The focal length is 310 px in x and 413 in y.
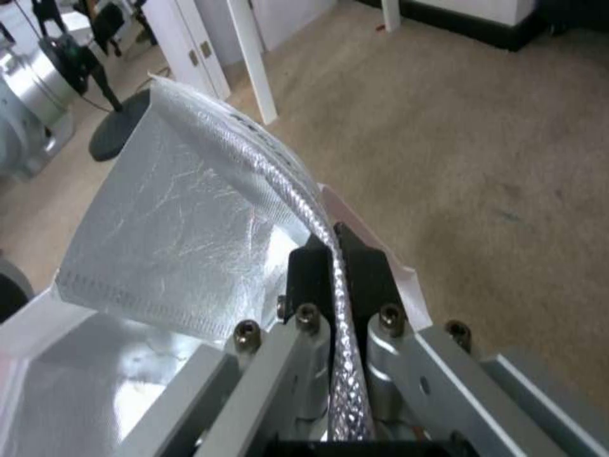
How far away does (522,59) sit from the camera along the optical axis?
812 mm

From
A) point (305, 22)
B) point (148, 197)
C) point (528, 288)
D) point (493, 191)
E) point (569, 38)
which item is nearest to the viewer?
point (148, 197)

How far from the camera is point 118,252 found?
19.2cm

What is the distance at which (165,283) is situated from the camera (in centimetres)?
20.4

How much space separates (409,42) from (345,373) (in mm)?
1137

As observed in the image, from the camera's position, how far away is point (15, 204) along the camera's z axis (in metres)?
1.526

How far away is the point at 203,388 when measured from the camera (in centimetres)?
7.2

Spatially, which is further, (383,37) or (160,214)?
(383,37)

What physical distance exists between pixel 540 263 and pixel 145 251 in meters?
0.604

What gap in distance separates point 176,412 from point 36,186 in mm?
2015

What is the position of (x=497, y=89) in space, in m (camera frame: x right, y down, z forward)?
(0.494, -0.277, 0.785)

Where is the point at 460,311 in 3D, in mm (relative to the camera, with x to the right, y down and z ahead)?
(265, 101, 523)

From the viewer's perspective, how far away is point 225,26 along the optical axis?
1.399 metres

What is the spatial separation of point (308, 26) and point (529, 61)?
932 mm

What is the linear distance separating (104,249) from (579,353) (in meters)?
0.587

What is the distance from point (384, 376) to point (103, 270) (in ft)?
0.595

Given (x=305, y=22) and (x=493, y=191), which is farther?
(x=305, y=22)

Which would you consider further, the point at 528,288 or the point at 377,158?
the point at 377,158

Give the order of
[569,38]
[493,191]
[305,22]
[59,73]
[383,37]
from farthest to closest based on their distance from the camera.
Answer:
1. [305,22]
2. [383,37]
3. [569,38]
4. [493,191]
5. [59,73]

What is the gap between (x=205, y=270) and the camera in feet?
0.660

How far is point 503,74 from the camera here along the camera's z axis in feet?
2.646

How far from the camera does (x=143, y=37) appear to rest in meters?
2.593

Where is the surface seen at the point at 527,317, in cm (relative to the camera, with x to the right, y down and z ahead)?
(35.3, 10.1, 48.6)
